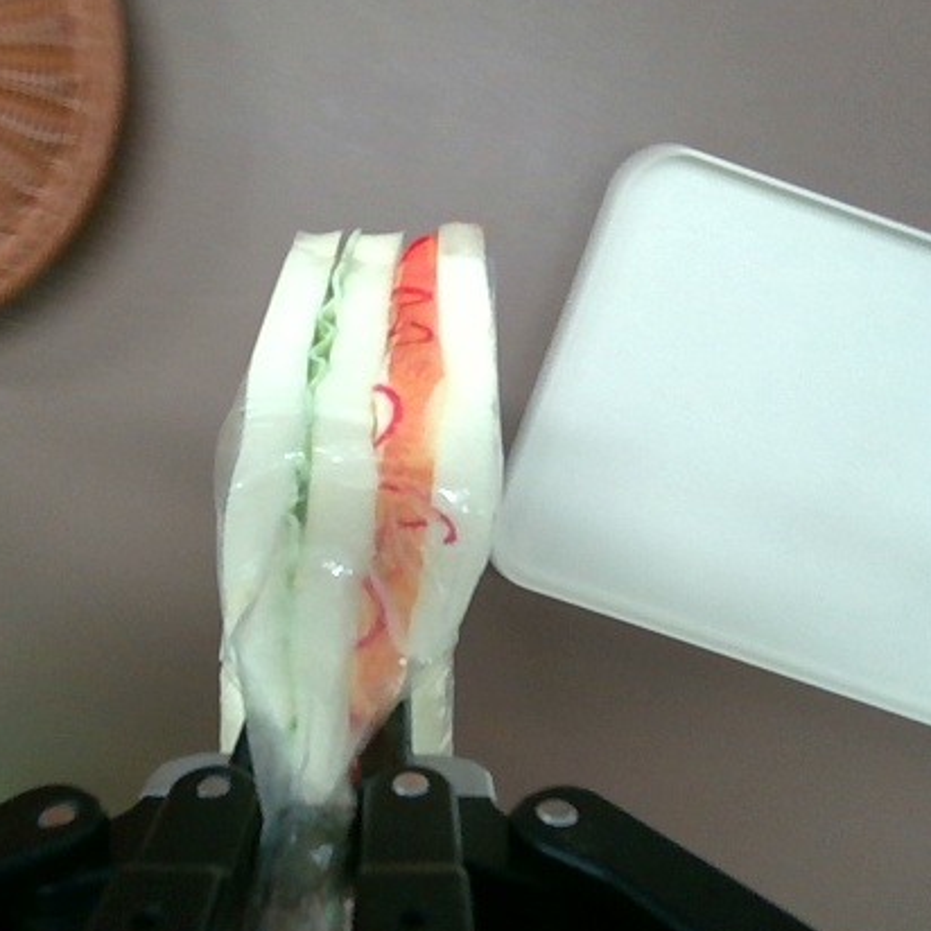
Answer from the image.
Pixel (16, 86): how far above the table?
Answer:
Its height is 1.6 centimetres.
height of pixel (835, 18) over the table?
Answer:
It's 0.0 centimetres up.
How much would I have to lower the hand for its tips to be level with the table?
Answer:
The drop is 36.3 centimetres.
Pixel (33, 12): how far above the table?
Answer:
Its height is 1.7 centimetres.
